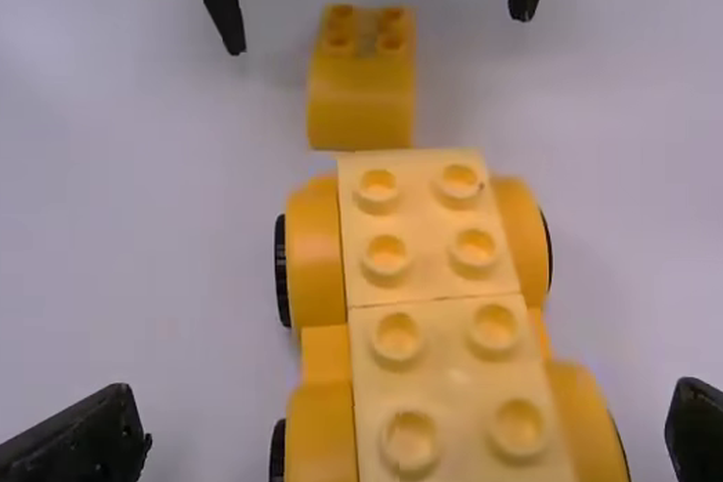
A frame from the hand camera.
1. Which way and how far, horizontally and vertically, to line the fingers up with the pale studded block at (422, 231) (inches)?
Move 0.1 inches right and 0.9 inches up.
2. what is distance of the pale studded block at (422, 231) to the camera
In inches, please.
That's 4.1 inches.
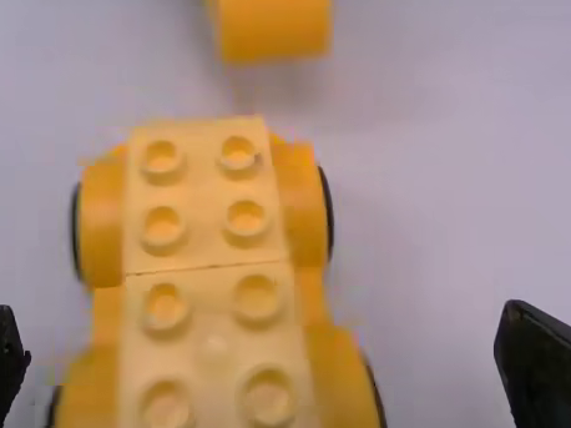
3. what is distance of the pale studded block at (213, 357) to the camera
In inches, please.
That's 3.2 inches.
